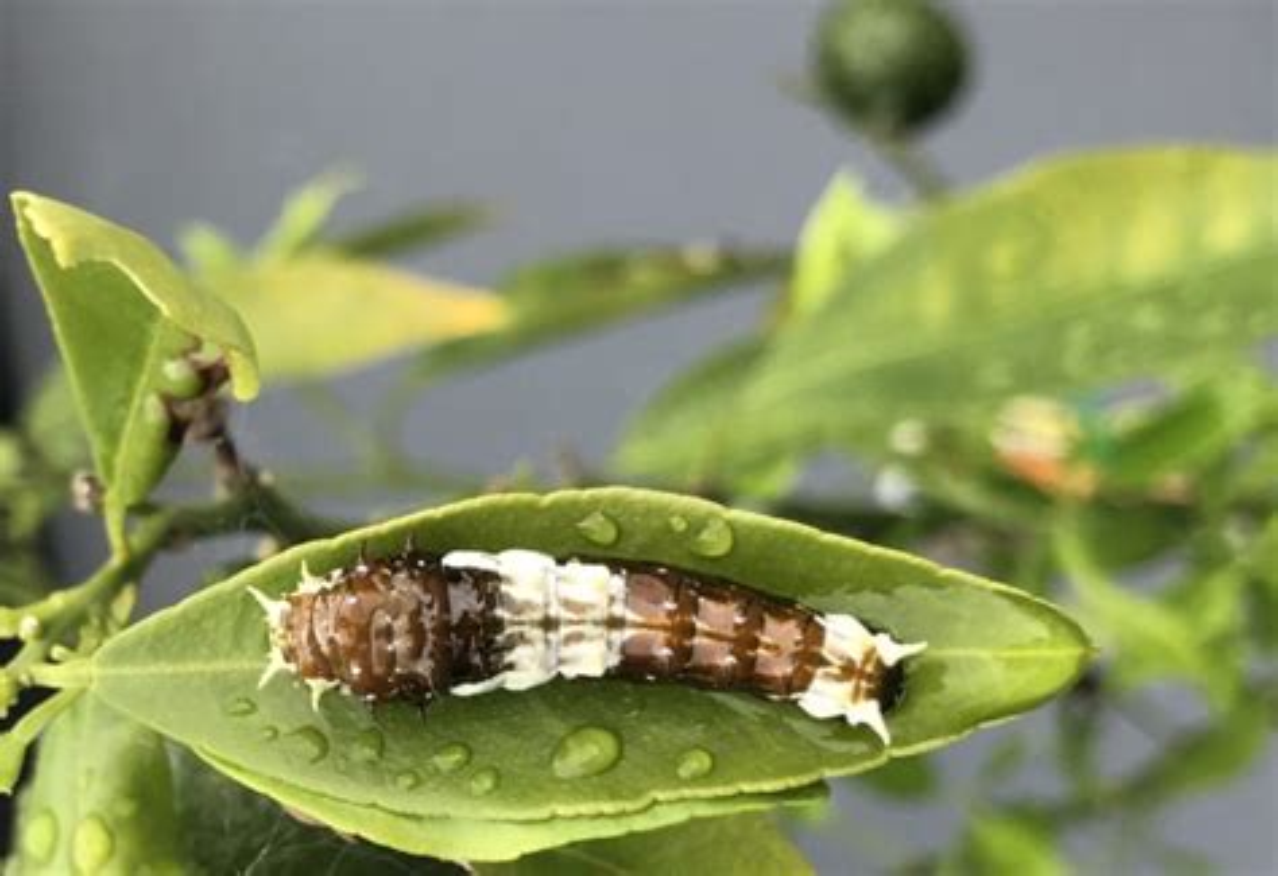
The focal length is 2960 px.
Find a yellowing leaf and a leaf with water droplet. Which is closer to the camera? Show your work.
Yellowing leaf: at (349, 314), depth ≈ 28.2 cm
Leaf with water droplet: at (529, 723), depth ≈ 16.5 cm
Compare the depths: 16.5 < 28.2
Answer: leaf with water droplet
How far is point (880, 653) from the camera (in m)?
0.161
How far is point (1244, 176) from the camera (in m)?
0.247
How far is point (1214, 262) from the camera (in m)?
0.249
